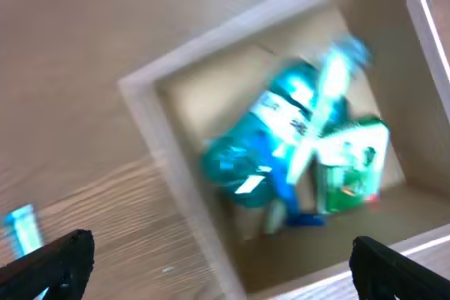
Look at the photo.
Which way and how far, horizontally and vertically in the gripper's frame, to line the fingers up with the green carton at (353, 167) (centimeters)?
11.2 cm right, then 4.0 cm down
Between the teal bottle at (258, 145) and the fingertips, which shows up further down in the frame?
the fingertips
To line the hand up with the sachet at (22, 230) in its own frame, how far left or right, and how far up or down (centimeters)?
23.8 cm left, then 15.5 cm down
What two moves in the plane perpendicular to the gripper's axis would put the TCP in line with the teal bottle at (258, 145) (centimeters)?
3.4 cm right, then 3.0 cm down
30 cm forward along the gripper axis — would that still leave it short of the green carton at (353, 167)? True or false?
false
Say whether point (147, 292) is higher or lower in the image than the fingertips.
lower
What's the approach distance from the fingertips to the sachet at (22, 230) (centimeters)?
roughly 17.5 cm
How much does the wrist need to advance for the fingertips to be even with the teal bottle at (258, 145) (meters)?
roughly 0.148 m
